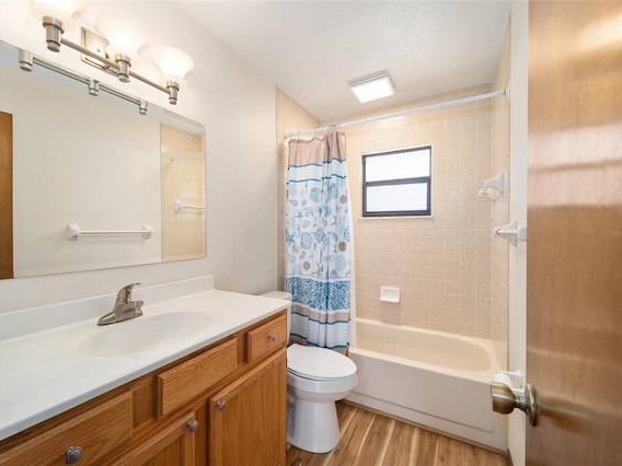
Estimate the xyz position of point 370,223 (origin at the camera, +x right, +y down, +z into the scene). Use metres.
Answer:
(0.57, -0.09, 2.69)

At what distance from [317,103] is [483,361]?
101 inches

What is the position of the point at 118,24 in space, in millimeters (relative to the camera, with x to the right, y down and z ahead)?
(-800, -865, 1096)

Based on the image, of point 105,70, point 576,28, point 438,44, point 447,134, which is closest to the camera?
point 576,28

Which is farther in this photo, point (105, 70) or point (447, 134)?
point (447, 134)

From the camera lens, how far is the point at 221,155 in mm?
1705

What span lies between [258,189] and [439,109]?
1.70 metres

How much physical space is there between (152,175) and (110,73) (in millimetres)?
452

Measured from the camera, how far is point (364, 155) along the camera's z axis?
2.72 metres

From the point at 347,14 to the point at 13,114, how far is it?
5.19 feet

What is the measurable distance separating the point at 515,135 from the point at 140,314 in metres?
1.97

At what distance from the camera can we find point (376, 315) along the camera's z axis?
8.76 ft

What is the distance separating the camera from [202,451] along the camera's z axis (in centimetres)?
91

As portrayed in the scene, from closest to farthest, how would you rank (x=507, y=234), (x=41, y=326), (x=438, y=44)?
(x=41, y=326) → (x=507, y=234) → (x=438, y=44)

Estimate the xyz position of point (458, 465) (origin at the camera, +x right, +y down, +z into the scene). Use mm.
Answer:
(813, 1294, 1553)

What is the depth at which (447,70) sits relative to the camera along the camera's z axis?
2077 mm

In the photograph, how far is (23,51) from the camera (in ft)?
2.98

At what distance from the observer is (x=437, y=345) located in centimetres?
239

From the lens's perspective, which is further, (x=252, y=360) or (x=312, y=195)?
(x=312, y=195)

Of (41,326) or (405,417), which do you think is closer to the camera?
(41,326)

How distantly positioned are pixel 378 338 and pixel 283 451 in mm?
1480

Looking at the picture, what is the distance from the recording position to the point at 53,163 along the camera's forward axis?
3.24ft

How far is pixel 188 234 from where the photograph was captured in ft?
4.93
